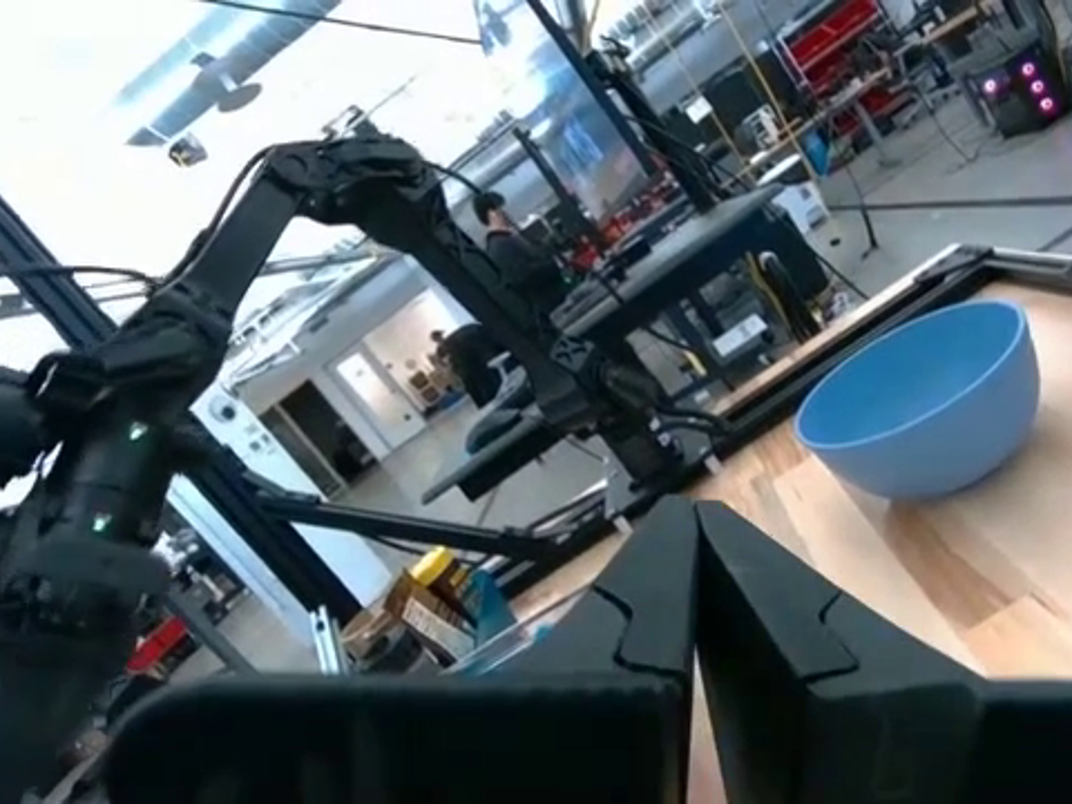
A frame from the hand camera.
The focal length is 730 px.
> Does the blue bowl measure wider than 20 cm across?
no
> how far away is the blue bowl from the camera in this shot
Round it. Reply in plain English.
Looks like 39 cm.
